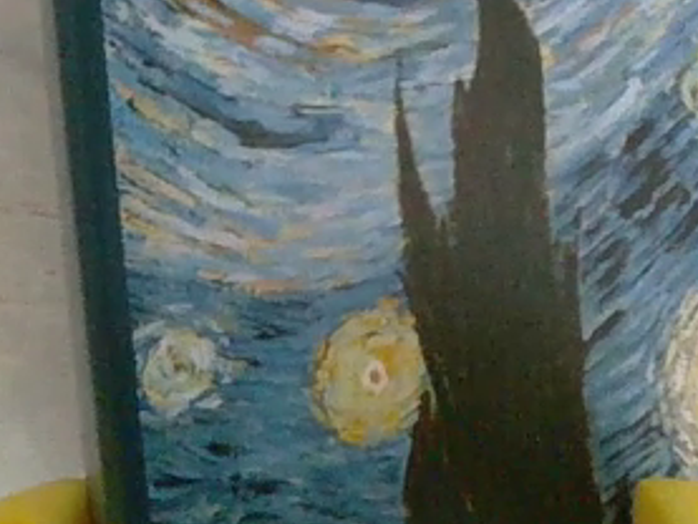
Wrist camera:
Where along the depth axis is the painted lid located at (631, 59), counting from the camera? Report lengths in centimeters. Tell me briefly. 8.2 cm.
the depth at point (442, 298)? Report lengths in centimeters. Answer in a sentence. Its depth is about 8.3 cm.
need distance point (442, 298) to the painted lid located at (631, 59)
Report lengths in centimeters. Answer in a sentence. It's about 2.6 cm.
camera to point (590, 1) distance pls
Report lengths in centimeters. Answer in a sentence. I'd say 8.0 cm.
